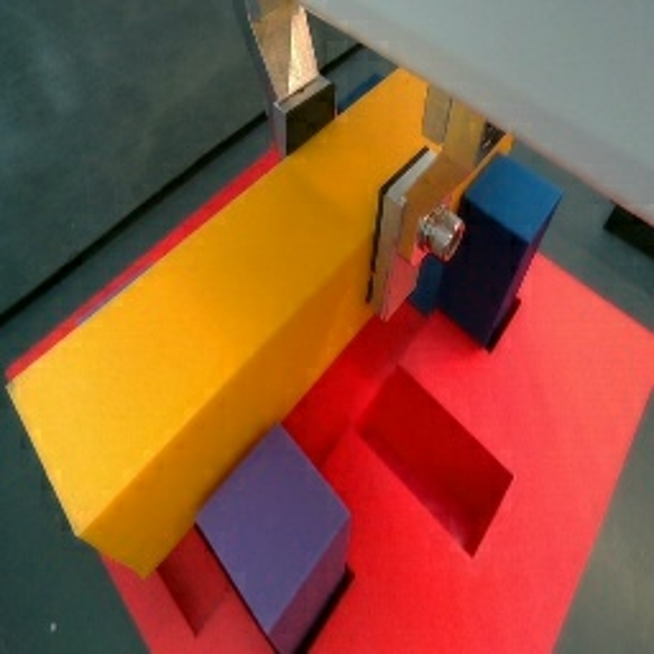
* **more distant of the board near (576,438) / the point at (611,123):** The board near (576,438)
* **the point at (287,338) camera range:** 11 cm
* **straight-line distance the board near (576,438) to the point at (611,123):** 16 cm
